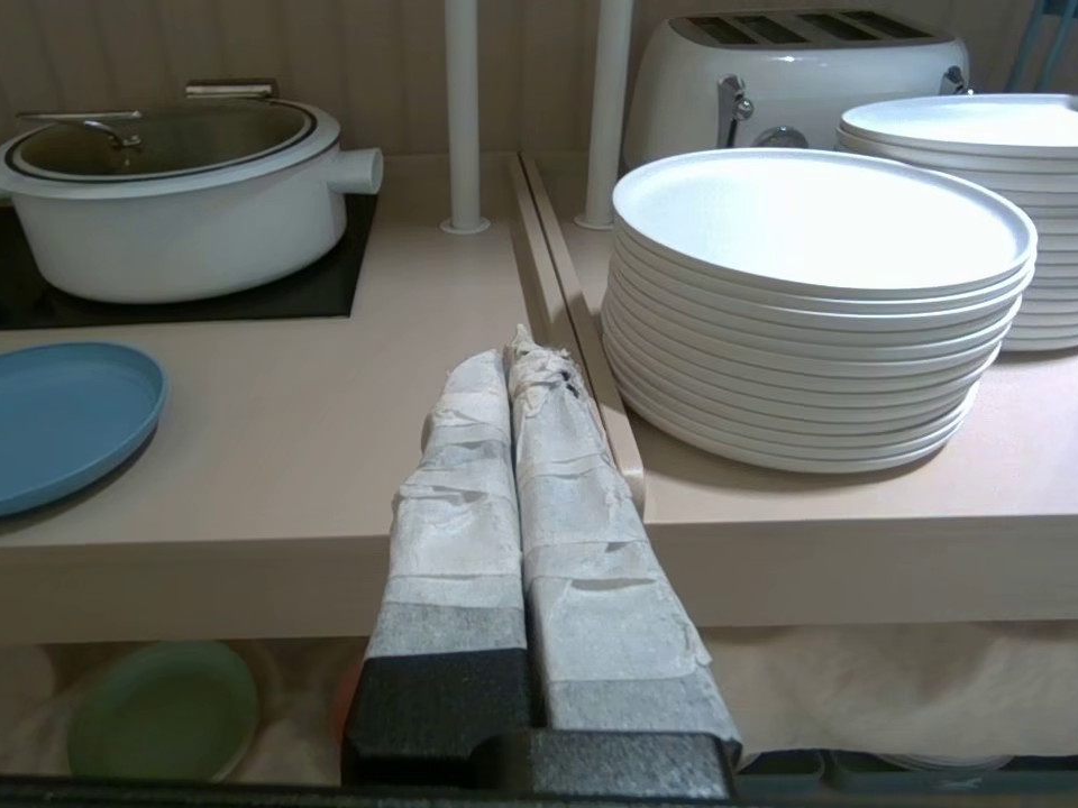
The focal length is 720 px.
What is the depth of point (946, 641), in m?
0.61
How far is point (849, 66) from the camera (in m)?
0.65
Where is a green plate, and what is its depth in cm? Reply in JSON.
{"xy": [167, 716], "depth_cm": 76.3}
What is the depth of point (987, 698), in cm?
63.6
